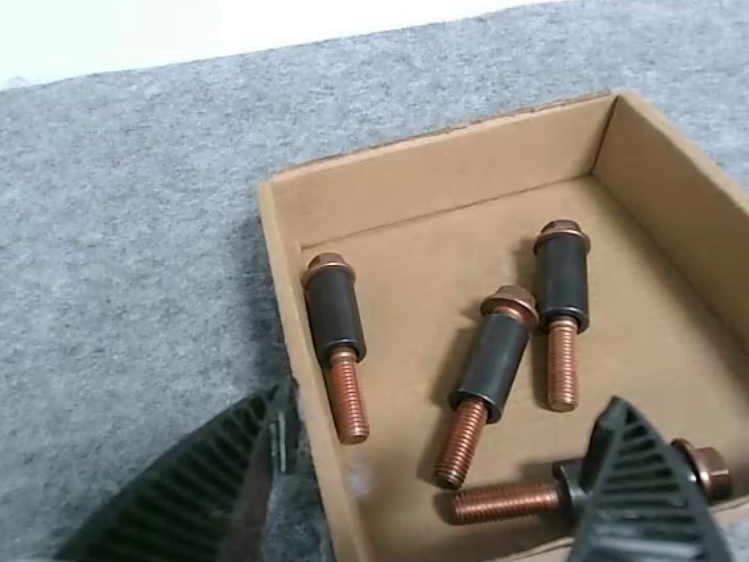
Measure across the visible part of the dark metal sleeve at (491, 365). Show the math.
Actual size: about 1.6 cm
Edges: (468, 356), (515, 375)
Size in the image = sqrt((515 - 468)^2 + (375 - 356)^2) = 51 px
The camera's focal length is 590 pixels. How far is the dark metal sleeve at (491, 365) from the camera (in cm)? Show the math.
Distance = focal length * actual size / size in the image = 590 * 1.6 / 51 = 18.5 cm
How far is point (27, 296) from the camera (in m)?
0.263
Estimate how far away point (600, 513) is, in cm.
8.5
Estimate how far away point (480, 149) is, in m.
0.243
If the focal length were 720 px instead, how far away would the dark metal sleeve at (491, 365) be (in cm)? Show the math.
Distance = focal length * actual size / size in the image = 720 * 1.6 / 51 = 22.6 cm
